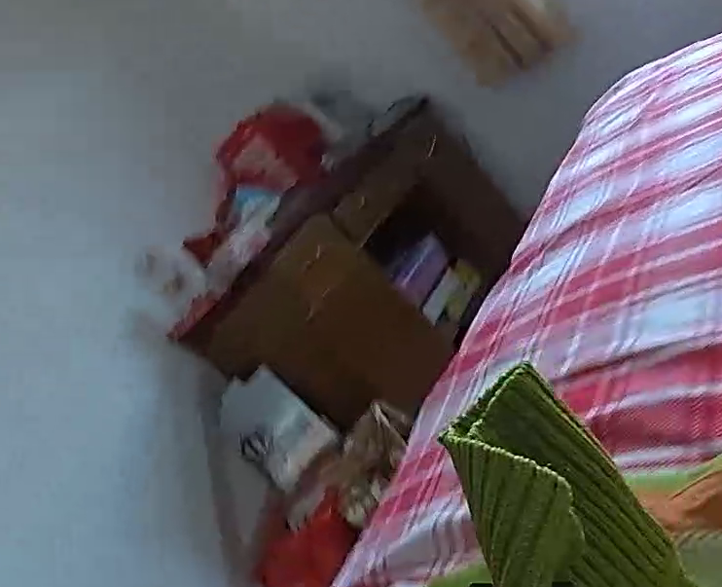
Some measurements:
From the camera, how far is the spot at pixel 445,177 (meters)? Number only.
2.18
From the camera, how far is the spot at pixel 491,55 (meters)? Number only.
1.98
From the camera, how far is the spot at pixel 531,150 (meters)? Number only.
2.23
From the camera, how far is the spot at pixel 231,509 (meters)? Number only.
1.82
